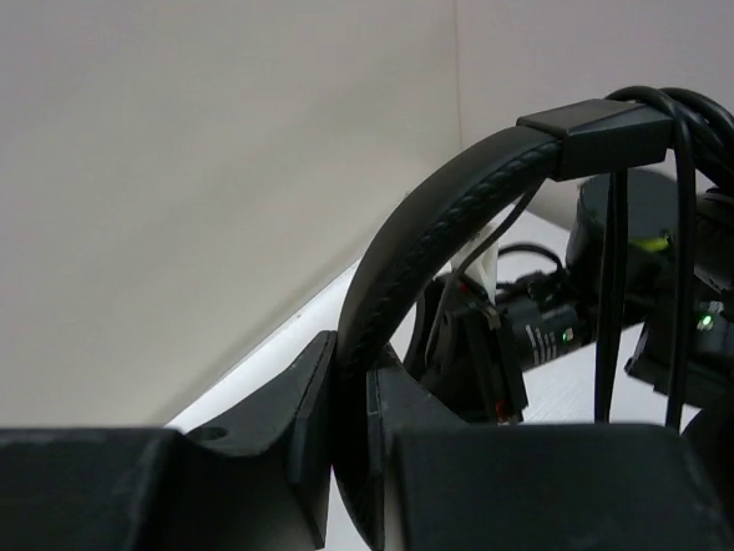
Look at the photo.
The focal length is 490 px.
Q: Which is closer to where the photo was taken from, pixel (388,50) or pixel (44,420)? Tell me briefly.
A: Pixel (44,420), it seems.
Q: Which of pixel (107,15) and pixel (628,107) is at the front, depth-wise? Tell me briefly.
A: Closer: pixel (628,107)
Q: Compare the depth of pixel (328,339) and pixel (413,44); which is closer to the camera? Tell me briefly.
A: That's pixel (328,339).
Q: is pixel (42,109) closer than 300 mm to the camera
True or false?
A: False
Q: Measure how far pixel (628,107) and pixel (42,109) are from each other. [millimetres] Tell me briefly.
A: 506 mm
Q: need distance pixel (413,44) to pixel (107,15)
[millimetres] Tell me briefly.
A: I'd say 428 mm.
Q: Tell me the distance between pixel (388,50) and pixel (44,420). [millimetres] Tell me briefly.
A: About 673 mm.
